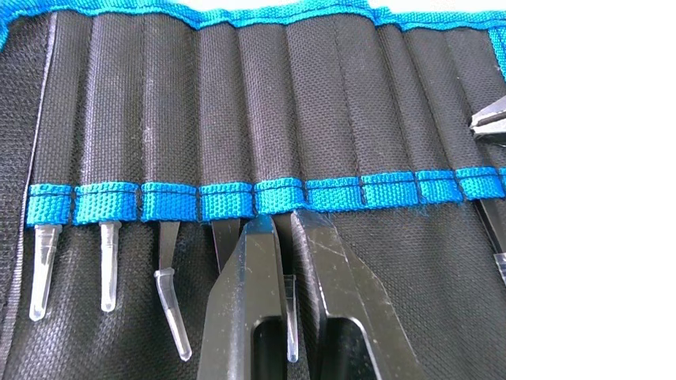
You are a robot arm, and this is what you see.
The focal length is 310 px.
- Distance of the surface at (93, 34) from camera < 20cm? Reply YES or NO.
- YES.
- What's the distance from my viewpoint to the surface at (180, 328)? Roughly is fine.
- Roughly 8cm.
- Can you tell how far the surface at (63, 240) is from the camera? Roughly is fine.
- 9cm.
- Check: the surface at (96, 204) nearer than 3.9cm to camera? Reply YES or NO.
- NO.
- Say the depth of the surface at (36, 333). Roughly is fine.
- I'd say 8cm.
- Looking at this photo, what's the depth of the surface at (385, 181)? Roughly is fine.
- I'd say 10cm.
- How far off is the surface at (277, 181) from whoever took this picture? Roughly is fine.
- I'd estimate 10cm.
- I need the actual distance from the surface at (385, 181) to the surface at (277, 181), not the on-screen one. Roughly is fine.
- 4cm or so.
